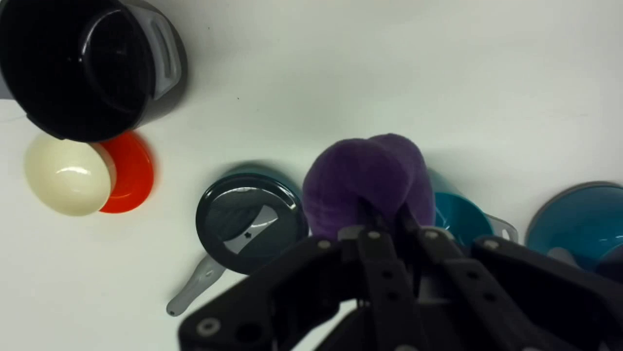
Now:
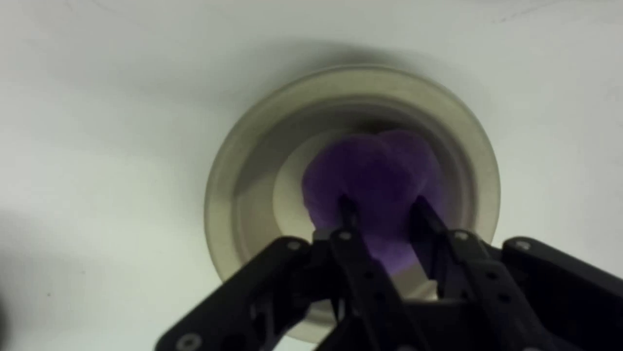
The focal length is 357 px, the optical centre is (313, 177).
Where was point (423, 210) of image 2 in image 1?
on the gripper
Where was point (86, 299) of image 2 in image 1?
[237, 30]
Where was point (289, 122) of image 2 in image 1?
out of view
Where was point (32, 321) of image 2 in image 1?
[206, 55]
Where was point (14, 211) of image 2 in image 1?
out of view
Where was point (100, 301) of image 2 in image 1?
[246, 29]
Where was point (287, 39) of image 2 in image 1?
out of view
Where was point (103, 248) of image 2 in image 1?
out of view
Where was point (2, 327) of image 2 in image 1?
[188, 64]
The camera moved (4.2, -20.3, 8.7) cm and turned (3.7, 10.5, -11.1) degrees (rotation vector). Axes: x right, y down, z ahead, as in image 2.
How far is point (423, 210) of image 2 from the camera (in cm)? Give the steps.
Same point in image 1: it moves with the camera, so can't triangulate
Estimated depth ≈ 15.1 cm
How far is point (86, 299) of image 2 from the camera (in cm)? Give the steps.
Same point in image 1: (237, 30)
Lens distortion: small
With the camera's turn undone = (237, 30) rotated by (-3.7, -10.5, 11.1) degrees = (198, 31)
Disparity in y = 31 - 299 = -268 px
Pixels from centre = 31 - 177 = -146 px
Depth = (focal length * move down - pixels from centre * move ahead) / disparity = (357 * (-20.3) - (-146) * 8.7) / (-268) = (-7247.1 - (-1270.2)) / (-268) = -5976.9 / (-268) = 22.3 cm
